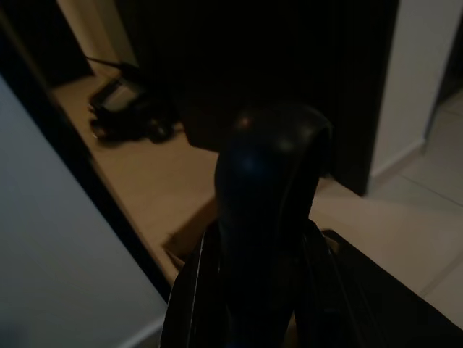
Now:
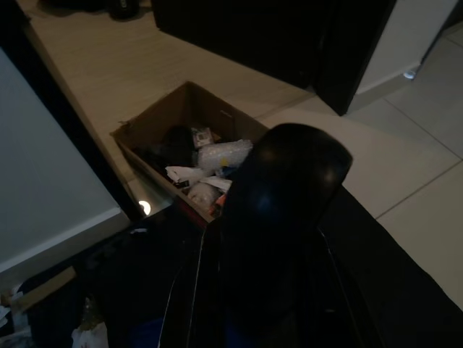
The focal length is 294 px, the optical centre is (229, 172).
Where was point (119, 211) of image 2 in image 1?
hidden
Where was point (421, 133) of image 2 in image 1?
[444, 202]
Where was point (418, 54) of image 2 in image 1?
[419, 132]
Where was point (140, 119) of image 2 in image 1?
[185, 229]
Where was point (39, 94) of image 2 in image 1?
[116, 233]
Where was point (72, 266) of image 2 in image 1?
out of view
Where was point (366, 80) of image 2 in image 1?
[377, 163]
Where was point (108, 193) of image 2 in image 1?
[165, 301]
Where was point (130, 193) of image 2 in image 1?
hidden
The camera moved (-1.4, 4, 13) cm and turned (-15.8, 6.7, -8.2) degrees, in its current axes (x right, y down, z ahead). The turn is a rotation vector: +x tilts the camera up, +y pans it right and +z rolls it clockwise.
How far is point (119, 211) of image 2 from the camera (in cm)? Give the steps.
Same point in image 1: hidden, so can't triangulate
Depth: about 75.6 cm
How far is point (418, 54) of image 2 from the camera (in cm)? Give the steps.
Same point in image 1: (419, 132)
Lens distortion: small
With the camera's turn undone = (419, 132) rotated by (15.8, -6.7, 8.2) degrees = (393, 76)
Disparity in x = 393 - 418 = -25 px
Pixels from centre = 393 - 229 = 164 px
Depth = (focal length * move right - pixels from centre * move ahead) / disparity = (294 * (-1.4) - 164 * 13) / (-25) = (-411.6 - 2132) / (-25) = -2543.6 / (-25) = 101.7 cm
